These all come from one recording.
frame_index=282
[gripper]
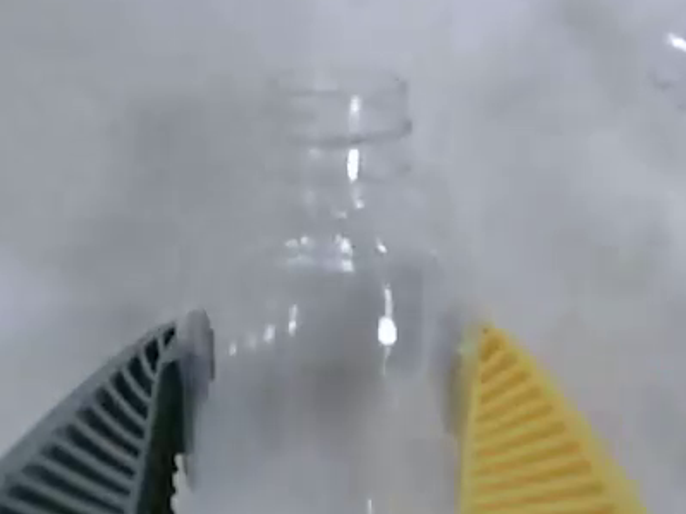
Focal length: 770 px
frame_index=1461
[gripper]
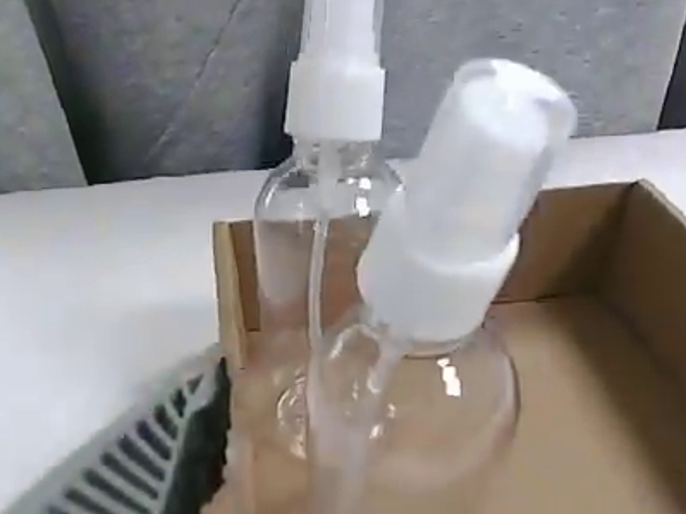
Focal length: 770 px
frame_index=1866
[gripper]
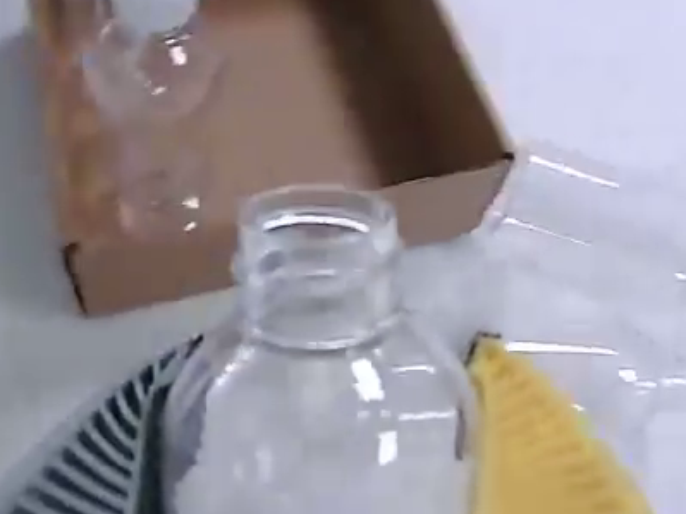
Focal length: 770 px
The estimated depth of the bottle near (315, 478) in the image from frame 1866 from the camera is 0.126 metres.
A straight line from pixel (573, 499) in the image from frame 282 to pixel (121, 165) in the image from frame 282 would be 0.088 metres long.
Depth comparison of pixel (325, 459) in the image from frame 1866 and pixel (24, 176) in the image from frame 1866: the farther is pixel (24, 176) in the image from frame 1866.
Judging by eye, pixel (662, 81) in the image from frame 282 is 0.135 metres from the camera.
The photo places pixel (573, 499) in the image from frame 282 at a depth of 0.108 metres.
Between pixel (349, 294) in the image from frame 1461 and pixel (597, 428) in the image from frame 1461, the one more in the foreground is pixel (349, 294) in the image from frame 1461.
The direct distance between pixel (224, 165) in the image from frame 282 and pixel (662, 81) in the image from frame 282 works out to 0.076 metres.
